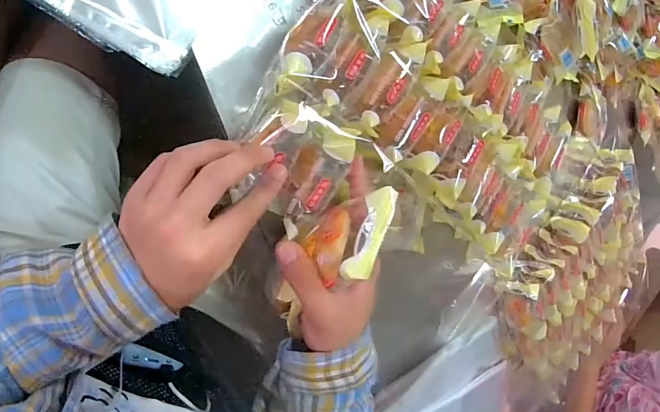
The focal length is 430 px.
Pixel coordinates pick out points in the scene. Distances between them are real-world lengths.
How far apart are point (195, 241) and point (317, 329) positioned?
11.1 centimetres

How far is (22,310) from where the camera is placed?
0.229 meters

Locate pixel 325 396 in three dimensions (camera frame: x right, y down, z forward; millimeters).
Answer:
(2, 152, 321)

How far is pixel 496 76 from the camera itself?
38.4 centimetres

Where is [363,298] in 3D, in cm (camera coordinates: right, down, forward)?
(2.7, 7.1, 32.7)

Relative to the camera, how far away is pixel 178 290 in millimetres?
260

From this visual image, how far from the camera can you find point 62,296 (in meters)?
0.253

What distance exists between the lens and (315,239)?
29.0 cm

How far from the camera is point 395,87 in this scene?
1.086 ft

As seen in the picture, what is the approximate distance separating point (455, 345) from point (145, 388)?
14.71 inches

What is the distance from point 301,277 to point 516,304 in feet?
1.173

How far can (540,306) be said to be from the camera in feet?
1.669

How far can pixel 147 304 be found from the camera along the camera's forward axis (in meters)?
0.263

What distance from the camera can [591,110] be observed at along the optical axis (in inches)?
21.55

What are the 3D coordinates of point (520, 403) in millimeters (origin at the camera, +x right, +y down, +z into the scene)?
(382, 363, 698)
